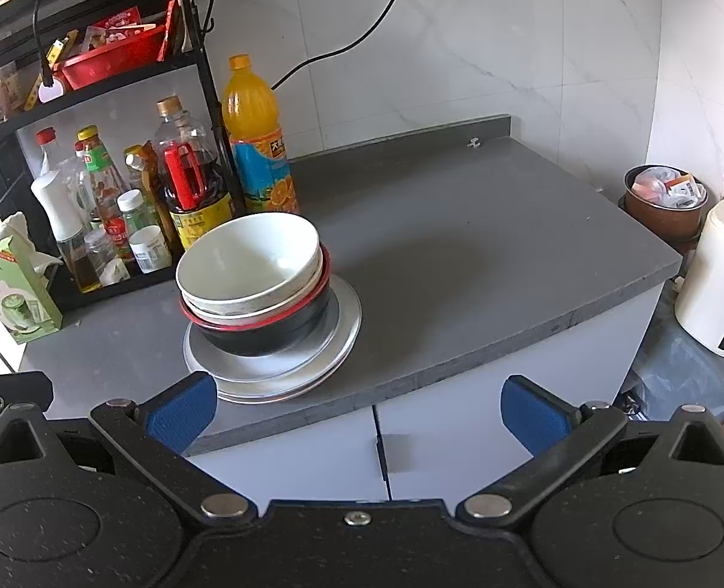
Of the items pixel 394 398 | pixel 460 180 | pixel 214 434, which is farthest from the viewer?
pixel 460 180

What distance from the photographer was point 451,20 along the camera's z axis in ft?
2.394

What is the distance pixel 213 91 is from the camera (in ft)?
1.795

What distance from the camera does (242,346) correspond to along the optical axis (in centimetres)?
43.2

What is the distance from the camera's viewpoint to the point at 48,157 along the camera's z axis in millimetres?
587

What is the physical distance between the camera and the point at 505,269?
578 millimetres

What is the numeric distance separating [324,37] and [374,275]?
44.0 cm

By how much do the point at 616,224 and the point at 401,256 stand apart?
355 millimetres

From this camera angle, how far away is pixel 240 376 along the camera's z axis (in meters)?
0.439

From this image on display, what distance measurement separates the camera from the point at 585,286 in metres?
0.532

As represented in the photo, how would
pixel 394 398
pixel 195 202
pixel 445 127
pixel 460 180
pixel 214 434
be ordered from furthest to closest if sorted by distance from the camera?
pixel 445 127
pixel 460 180
pixel 195 202
pixel 394 398
pixel 214 434

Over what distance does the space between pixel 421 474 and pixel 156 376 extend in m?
0.414

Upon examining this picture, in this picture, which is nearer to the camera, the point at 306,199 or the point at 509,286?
the point at 509,286

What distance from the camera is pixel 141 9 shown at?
0.540 meters

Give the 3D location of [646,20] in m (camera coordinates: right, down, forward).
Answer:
(0.750, -0.700, 0.828)

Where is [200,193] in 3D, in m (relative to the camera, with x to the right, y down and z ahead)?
(-0.232, -0.141, 0.599)

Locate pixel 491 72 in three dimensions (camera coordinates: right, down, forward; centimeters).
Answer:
(27.2, -45.8, 82.1)

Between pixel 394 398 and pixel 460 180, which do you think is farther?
pixel 460 180

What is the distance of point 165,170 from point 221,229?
181mm

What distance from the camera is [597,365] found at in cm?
63.6

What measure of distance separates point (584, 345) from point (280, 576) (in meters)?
0.625

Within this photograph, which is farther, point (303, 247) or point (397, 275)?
point (397, 275)

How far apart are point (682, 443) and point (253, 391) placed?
39.8 centimetres
